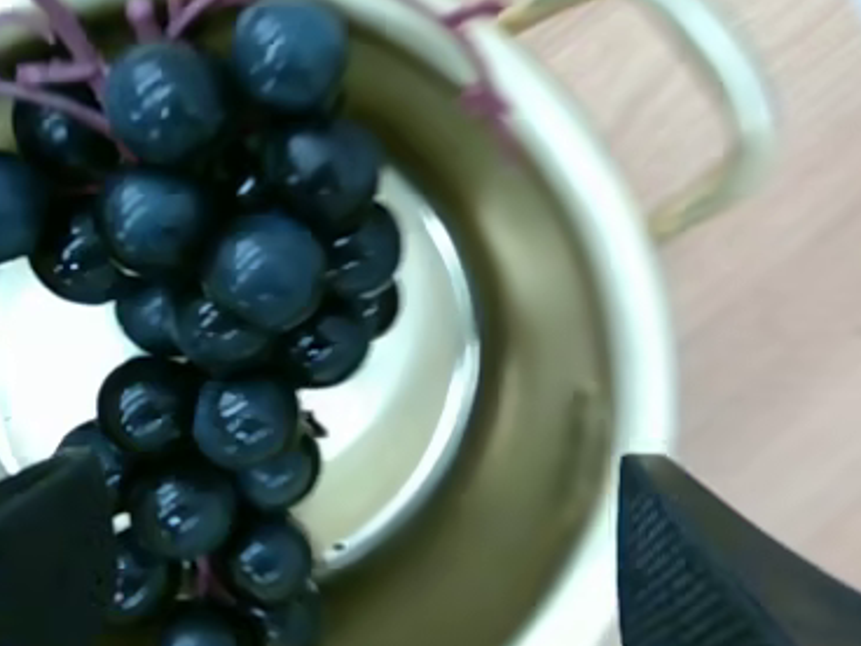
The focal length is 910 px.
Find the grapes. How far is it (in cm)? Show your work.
Location: (216, 352)
Edges: (174, 315), (252, 362)
Size in pixels = √((252 - 174)² + (362 - 315)²) = 91 px
True size ≈ 1.6 cm
Depth = focal length · true size / size in pixels = 910 · 1.6 / 91 = 16.0 cm
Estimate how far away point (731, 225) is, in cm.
26.2
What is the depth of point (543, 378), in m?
0.206
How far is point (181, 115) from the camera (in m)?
0.148
